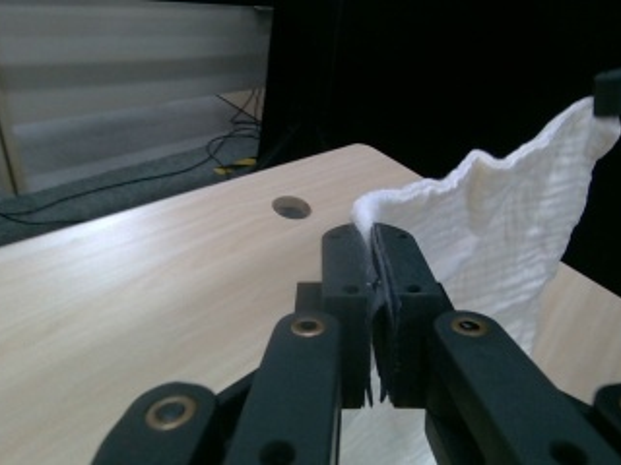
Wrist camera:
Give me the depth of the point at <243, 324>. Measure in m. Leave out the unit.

0.37

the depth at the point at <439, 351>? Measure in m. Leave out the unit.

0.07

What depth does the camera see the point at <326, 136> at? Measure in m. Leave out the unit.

1.41

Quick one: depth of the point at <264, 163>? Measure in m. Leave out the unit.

1.64

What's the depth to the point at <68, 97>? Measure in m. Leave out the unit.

1.34

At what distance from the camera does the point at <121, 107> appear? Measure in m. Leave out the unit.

1.49

